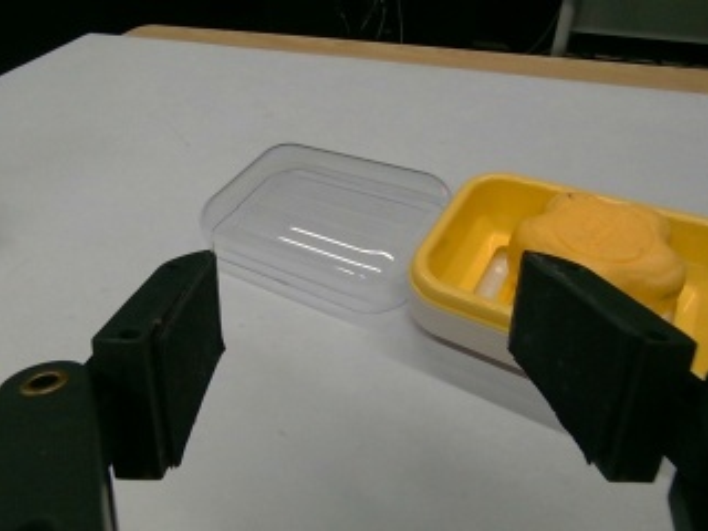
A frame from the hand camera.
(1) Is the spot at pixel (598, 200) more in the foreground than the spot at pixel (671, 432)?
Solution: Nope.
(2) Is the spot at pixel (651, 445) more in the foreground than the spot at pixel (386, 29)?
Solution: Yep.
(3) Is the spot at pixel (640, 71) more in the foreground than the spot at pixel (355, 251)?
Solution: Nope.
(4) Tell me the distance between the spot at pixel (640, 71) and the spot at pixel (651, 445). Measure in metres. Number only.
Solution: 0.436
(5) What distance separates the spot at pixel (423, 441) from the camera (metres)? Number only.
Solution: 0.190
